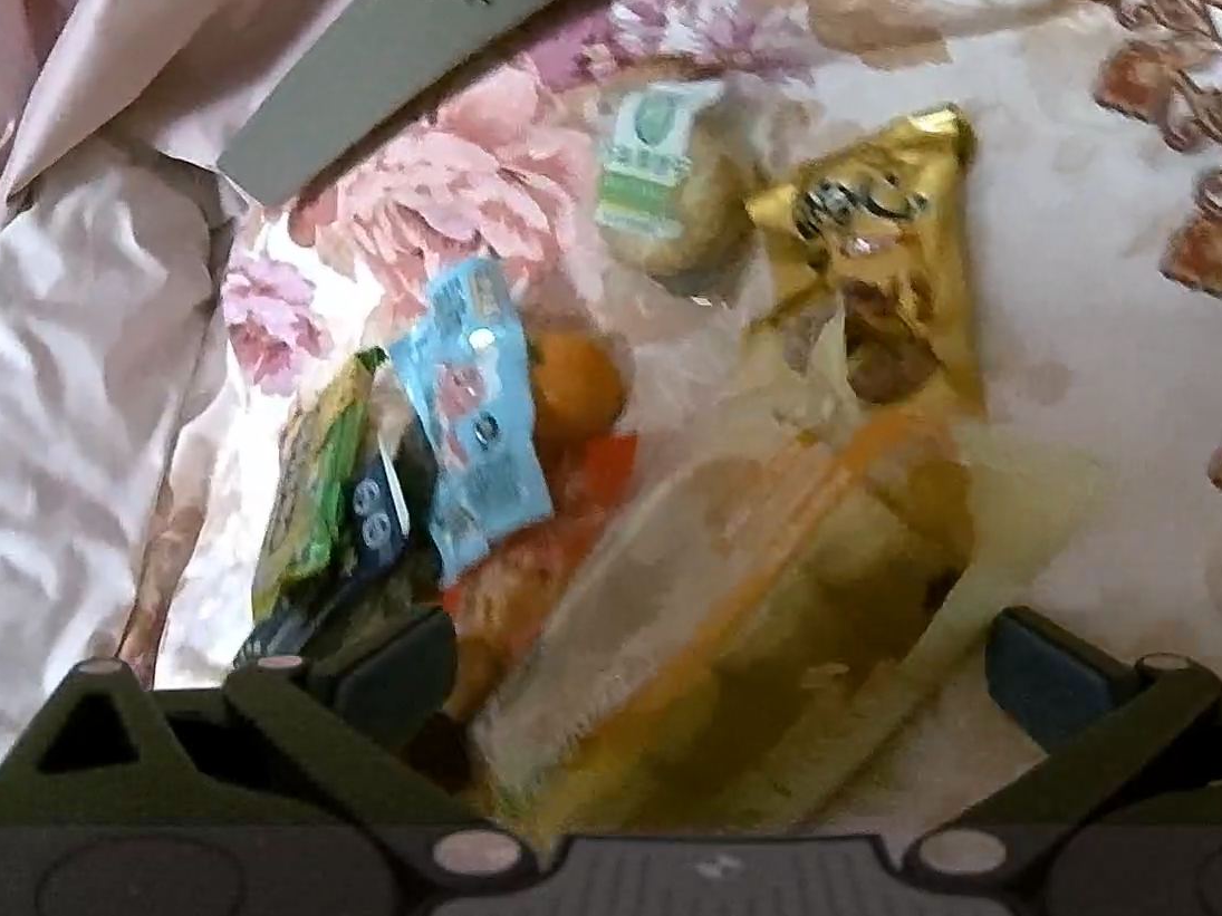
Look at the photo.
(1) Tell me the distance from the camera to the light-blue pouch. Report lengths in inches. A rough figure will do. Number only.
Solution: 9
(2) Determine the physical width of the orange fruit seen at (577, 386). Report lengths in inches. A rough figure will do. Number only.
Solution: 1
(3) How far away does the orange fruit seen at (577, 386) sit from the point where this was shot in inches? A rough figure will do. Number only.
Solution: 9
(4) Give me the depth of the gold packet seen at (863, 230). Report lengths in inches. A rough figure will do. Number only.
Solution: 8
